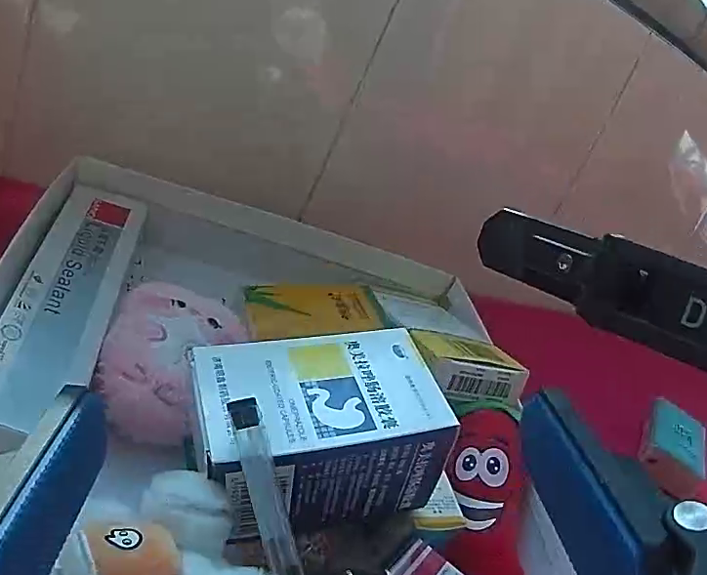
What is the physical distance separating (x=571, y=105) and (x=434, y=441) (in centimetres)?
30.8

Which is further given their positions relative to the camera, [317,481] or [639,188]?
[639,188]

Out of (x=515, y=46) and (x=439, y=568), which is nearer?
(x=439, y=568)

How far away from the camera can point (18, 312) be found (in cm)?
21.2

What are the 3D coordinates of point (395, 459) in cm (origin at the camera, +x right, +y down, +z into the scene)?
(1.4, 5.5, 18.7)

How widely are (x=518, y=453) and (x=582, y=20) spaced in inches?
11.31

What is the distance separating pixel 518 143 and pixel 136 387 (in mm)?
310

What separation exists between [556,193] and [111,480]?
37.2 cm

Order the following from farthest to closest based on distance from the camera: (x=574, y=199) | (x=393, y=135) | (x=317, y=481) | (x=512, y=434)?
1. (x=574, y=199)
2. (x=393, y=135)
3. (x=512, y=434)
4. (x=317, y=481)

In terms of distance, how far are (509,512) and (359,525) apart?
0.07 meters

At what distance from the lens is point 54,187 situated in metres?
0.27

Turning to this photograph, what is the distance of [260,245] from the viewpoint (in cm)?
35.0

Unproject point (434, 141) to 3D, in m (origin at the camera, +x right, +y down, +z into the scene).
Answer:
(0.054, -0.096, 0.387)

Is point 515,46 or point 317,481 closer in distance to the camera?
point 317,481

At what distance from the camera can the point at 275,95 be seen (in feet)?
1.11

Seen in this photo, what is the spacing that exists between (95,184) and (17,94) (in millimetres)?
72

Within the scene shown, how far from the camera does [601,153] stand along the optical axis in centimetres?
43.6

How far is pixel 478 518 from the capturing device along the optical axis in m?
0.24

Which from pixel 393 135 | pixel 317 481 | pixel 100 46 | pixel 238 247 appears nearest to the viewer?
pixel 317 481

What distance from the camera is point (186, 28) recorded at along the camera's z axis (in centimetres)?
29.8

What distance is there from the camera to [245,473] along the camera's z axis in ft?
0.53

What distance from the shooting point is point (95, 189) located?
0.30 m

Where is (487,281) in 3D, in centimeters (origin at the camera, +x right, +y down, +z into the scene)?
(10.8, -0.4, 47.8)
